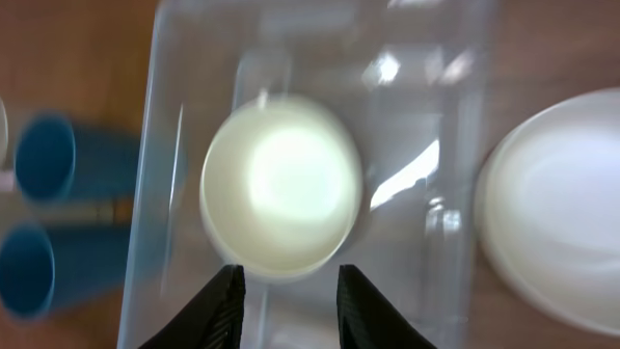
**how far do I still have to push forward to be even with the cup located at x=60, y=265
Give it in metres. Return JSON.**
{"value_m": 0.174}

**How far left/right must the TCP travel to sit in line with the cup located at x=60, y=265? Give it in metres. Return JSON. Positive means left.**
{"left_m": 0.214}

